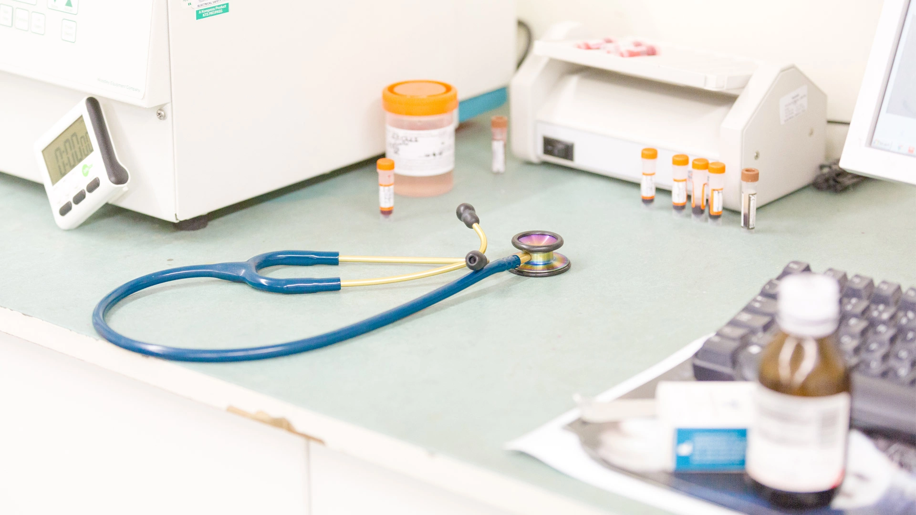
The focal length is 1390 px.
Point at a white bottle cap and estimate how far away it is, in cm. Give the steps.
Location: (809, 304)
Opposite edges: (783, 278), (833, 331)
Size in pixels = sqrt((833 - 783)^2 + (331 - 278)^2) = 73 px
Physical size: about 3.6 cm
Depth = focal length * physical size / size in pixels = 1390 * 3.6 / 73 = 68.5 cm
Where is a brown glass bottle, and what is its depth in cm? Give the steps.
Location: (801, 408)
Opposite edges: (794, 507), (811, 274)
Size in pixels = sqrt((811 - 794)^2 + (507 - 274)^2) = 234 px
Physical size: about 11.6 cm
Depth = focal length * physical size / size in pixels = 1390 * 11.6 / 234 = 68.9 cm
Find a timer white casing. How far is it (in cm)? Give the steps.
Location: (90, 164)
Opposite edges: (76, 226), (90, 97)
Size in pixels = sqrt((90 - 76)^2 + (226 - 97)^2) = 130 px
Physical size: about 9.4 cm
Depth = focal length * physical size / size in pixels = 1390 * 9.4 / 130 = 100.5 cm
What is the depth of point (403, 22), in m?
1.13
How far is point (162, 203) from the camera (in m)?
1.00
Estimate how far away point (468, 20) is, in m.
1.21
